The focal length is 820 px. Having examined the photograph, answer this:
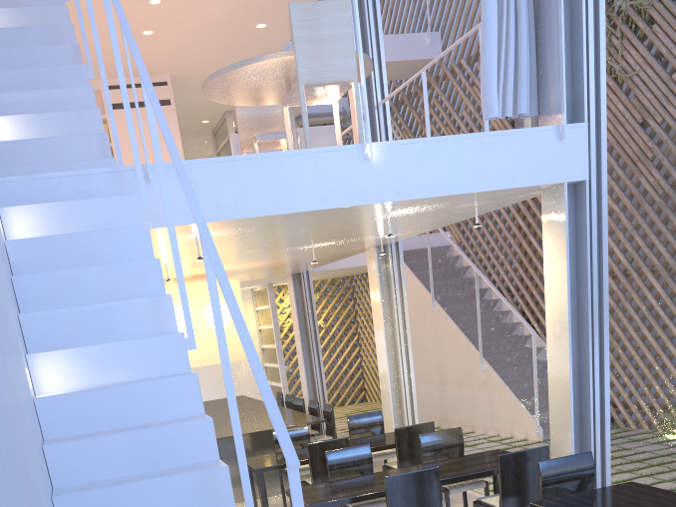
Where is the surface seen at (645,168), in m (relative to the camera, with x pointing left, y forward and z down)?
(-1.71, 5.21, -0.42)

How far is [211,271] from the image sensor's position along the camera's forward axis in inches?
65.2

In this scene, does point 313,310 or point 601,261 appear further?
point 313,310

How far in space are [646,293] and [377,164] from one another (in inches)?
114

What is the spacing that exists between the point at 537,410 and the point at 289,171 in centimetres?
301

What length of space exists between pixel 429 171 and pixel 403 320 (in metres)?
2.03

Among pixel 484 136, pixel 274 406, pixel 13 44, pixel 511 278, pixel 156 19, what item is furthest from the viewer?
pixel 511 278

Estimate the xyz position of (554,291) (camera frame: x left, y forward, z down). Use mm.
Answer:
(-753, 3072, 128)

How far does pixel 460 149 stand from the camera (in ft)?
9.56

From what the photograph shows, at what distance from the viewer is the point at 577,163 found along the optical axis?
3.03m

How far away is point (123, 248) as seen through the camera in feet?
7.75

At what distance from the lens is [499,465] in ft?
9.05

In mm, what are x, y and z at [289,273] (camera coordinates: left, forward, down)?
(356, 6536, 147)

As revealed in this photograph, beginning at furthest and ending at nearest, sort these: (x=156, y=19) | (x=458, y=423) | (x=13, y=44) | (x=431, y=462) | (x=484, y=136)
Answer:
(x=458, y=423), (x=156, y=19), (x=13, y=44), (x=431, y=462), (x=484, y=136)

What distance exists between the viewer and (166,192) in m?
2.09

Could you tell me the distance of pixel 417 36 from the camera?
7161 millimetres

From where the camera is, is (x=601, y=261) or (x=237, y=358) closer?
(x=601, y=261)

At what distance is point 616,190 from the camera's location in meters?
5.40

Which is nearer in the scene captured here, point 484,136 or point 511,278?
point 484,136

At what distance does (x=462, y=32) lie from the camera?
7008mm

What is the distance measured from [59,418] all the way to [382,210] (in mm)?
1495

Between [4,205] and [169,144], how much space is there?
86 centimetres

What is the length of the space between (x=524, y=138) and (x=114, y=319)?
4.93 feet
